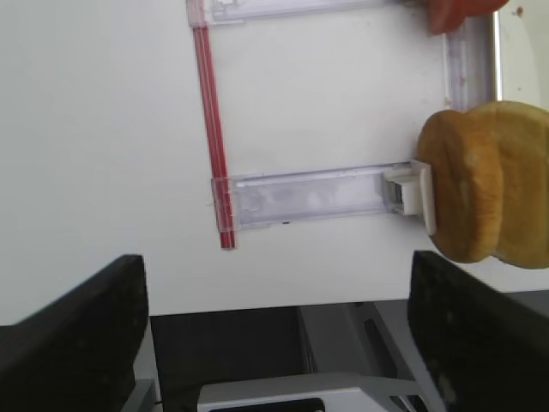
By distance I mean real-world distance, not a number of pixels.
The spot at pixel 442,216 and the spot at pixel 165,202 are 0.186 m apart.
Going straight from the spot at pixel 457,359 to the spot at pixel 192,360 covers 1.144 m.
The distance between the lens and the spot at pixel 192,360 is 1.124 m.
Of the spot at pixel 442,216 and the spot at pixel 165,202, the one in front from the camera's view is the spot at pixel 442,216.
